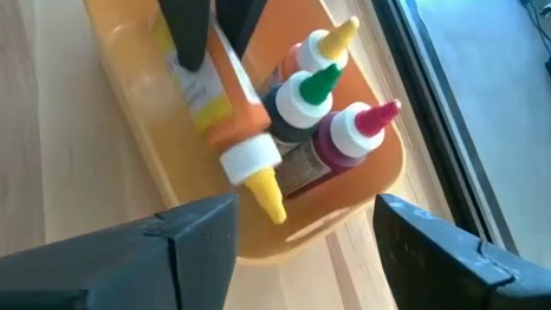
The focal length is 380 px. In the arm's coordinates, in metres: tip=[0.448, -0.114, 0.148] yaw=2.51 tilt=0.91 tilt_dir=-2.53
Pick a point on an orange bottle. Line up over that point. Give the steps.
Orange bottle: at (227, 111)
Going straight down, the gripper lands at: (195, 281)
Error right in the image ≈ -0.014 m (as if seen from straight overhead; perspective puts the point's pixel right of the landing spot)
Error up in the image ≈ 0.059 m
Image right, in the arm's axes = (cos(yaw), sin(yaw)) = (cos(2.51), sin(2.51)) = (-0.807, 0.590)
Image up, in the arm's axes = (-sin(yaw), cos(yaw)) = (-0.590, -0.807)
Move = error right · image right + error up · image up = -0.014 · (-0.807, 0.590) + 0.059 · (-0.590, -0.807) = (-0.024, -0.056) m
New position = tip + move = (0.448, -0.114) + (-0.024, -0.056) = (0.424, -0.170) m
Distance to move = √((-0.024)² + (-0.056)²) = 0.061 m
Lined up to begin with (within 0.02 m)? 0.061 ≥ 0.02, so no
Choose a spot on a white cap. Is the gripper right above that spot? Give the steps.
White cap: at (354, 143)
Going straight down, the gripper lands at: (195, 281)
Error right in the image ≈ 0.057 m
Error up in the image ≈ 0.061 m
Image right, in the arm's axes = (cos(yaw), sin(yaw)) = (cos(2.51), sin(2.51)) = (-0.807, 0.590)
Image up, in the arm's axes = (-sin(yaw), cos(yaw)) = (-0.590, -0.807)
Move = error right · image right + error up · image up = 0.057 · (-0.807, 0.590) + 0.061 · (-0.590, -0.807) = (-0.082, -0.016) m
New position = tip + move = (0.448, -0.114) + (-0.082, -0.016) = (0.366, -0.130) m
Distance to move = √((-0.082)² + (-0.016)²) = 0.084 m
Lined up (within 0.02 m)? 0.084 ≥ 0.02, so no
